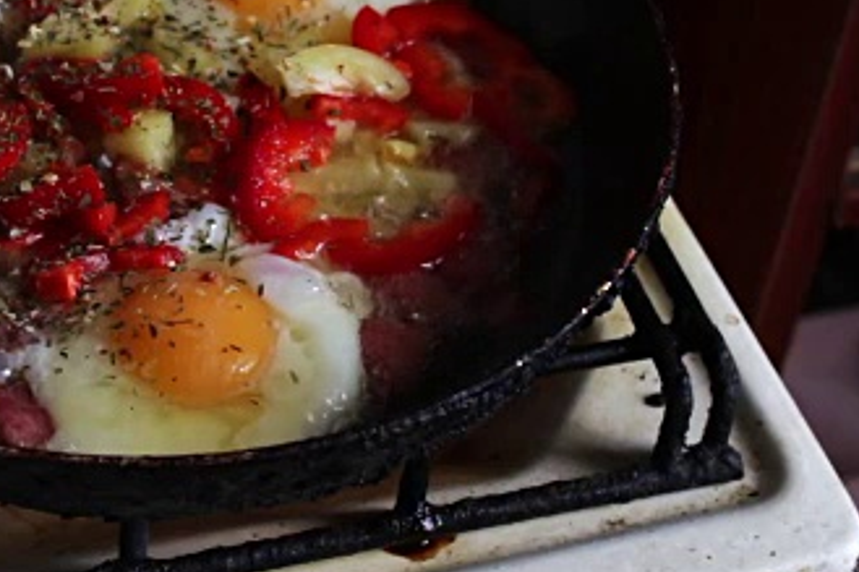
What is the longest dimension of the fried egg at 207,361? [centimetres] 7.9
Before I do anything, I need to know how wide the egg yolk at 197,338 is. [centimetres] 3.8
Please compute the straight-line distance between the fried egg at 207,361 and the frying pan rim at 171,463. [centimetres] 6.5
